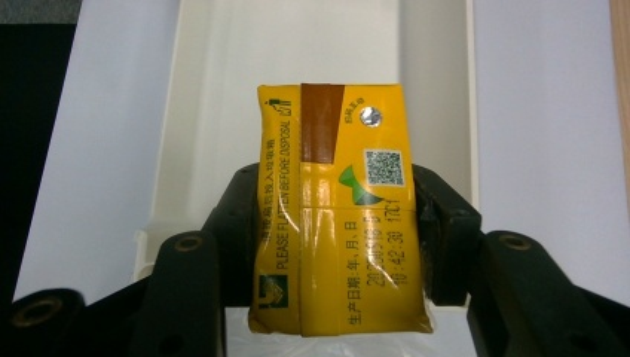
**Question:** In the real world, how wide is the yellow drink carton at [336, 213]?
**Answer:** That'd be about 3.9 cm.

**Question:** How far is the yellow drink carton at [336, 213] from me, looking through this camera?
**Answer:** The yellow drink carton at [336, 213] sits about 8.0 cm away.

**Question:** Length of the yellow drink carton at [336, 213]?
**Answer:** It comes to about 6.3 cm.

